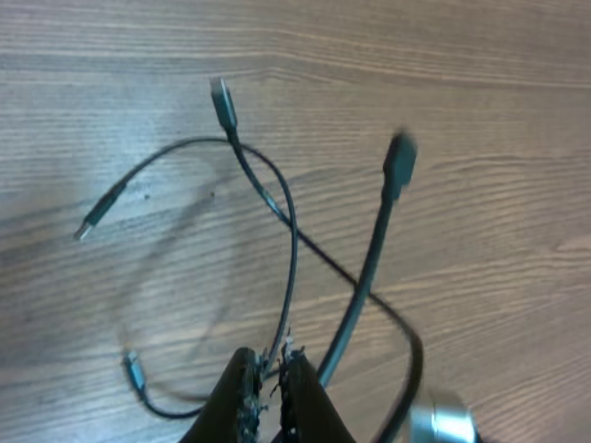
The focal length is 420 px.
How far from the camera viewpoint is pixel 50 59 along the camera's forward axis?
28.5 centimetres

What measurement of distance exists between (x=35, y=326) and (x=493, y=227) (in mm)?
475

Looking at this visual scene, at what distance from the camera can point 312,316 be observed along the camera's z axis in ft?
1.278

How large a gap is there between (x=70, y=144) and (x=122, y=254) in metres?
0.088

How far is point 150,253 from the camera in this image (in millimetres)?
321

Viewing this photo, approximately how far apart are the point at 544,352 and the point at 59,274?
0.574 meters

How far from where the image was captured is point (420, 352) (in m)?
0.453

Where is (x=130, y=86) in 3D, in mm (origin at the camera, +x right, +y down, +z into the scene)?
(-125, -102, 310)

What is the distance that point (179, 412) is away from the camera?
0.334 meters

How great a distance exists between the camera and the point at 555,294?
56.1 centimetres

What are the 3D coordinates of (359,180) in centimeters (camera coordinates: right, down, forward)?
(6.1, -4.0, 40.9)

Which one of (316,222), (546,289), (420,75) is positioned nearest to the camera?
(316,222)

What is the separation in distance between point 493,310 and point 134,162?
435 millimetres

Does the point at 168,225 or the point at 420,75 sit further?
the point at 420,75

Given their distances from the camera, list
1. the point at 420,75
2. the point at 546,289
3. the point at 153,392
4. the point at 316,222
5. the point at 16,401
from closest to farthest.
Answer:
1. the point at 16,401
2. the point at 153,392
3. the point at 316,222
4. the point at 420,75
5. the point at 546,289

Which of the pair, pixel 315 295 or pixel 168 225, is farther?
pixel 315 295

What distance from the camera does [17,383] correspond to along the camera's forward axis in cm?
28.1

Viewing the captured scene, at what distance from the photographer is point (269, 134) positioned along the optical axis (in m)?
0.364

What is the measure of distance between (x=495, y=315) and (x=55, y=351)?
465 millimetres

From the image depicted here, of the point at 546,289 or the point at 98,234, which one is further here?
the point at 546,289

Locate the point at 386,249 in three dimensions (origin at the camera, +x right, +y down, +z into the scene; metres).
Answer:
(0.091, 0.029, 0.427)

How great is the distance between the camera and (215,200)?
343 mm

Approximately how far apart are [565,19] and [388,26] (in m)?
0.295
